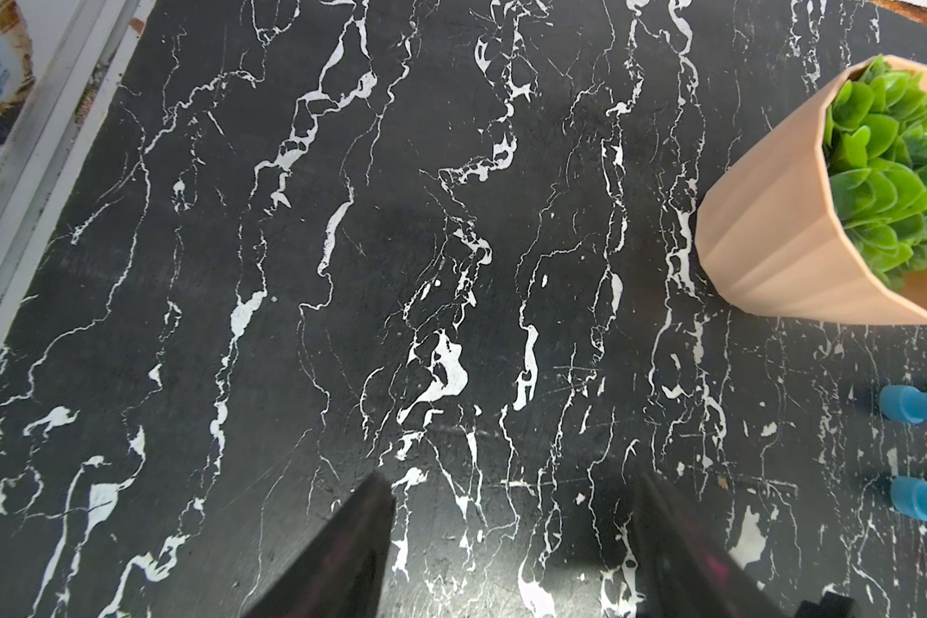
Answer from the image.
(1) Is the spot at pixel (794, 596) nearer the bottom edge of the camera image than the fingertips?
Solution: Yes.
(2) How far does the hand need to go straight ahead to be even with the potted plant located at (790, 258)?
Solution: 130 millimeters ahead.
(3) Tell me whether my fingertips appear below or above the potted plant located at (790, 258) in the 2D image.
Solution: In the 2D image, the fingertips are below the potted plant located at (790, 258).
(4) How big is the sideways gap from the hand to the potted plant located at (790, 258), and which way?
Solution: Approximately 146 millimeters to the right.
